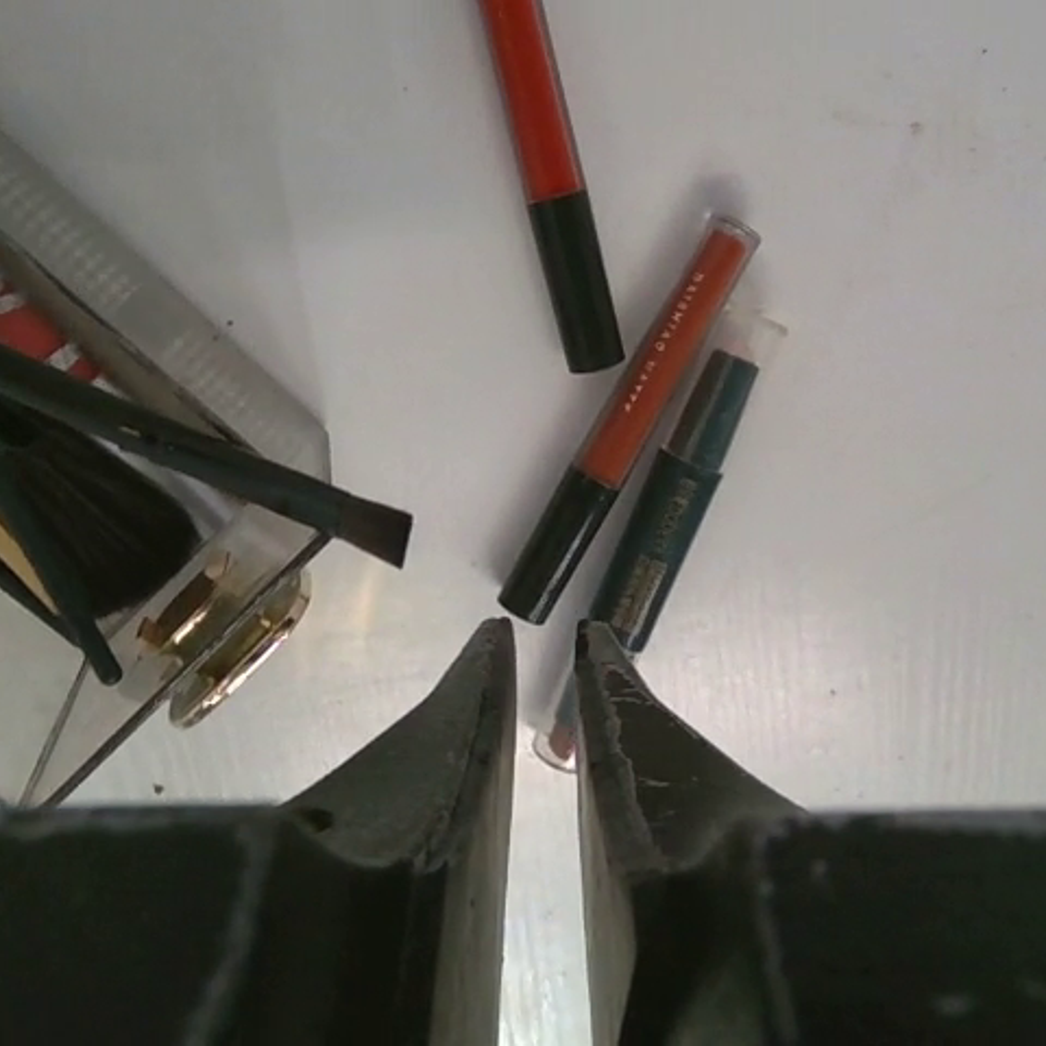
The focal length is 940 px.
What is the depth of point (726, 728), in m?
0.264
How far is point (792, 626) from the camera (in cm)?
25.7
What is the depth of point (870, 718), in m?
0.273
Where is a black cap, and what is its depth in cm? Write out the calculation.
Pixel: (565, 229)
Endpoints: (556, 197), (599, 368)
Size in pixels = sqrt((599 - 556)^2 + (368 - 197)^2) = 176 px
Physical size: about 3.8 cm
Distance = focal length * physical size / size in pixels = 940 * 3.8 / 176 = 20.3 cm
